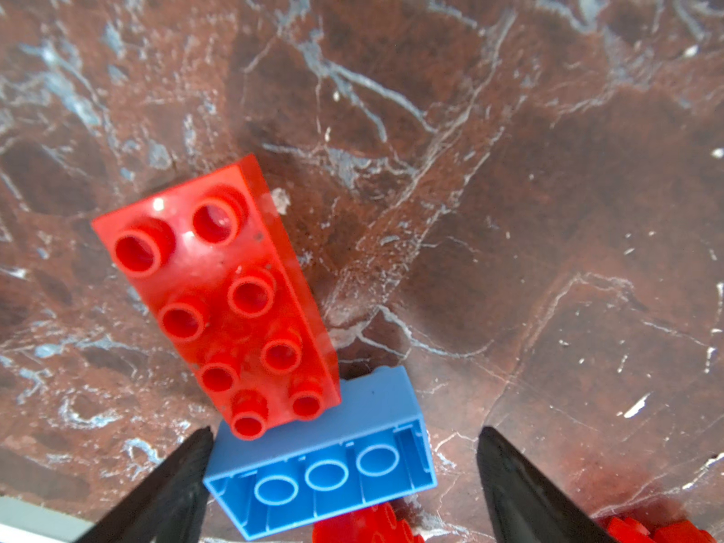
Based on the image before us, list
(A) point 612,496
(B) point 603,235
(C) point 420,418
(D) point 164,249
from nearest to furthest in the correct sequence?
(D) point 164,249 < (C) point 420,418 < (B) point 603,235 < (A) point 612,496

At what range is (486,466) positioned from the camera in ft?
0.292

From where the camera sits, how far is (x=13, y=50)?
5.8cm

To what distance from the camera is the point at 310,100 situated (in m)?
0.071

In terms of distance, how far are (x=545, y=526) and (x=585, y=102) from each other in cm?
9.3

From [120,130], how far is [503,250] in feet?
0.346

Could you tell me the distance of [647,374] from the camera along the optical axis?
13.0cm

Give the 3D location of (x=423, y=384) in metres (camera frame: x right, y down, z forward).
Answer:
(0.022, 0.039, 0.114)

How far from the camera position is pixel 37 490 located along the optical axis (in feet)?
0.350

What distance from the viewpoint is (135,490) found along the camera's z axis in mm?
65

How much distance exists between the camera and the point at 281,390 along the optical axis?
0.078 meters

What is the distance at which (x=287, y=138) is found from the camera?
0.241 feet

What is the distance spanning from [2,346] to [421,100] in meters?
0.134

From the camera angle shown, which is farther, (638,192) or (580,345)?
(580,345)

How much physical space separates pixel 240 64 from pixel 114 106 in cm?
3.0

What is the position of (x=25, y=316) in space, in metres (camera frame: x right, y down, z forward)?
(-0.096, 0.012, 0.080)

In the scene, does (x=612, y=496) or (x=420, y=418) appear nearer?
(x=420, y=418)

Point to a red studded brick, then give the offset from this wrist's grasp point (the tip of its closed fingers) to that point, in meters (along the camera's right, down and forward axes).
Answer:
(216, 291), offset (-0.025, -0.046, -0.029)
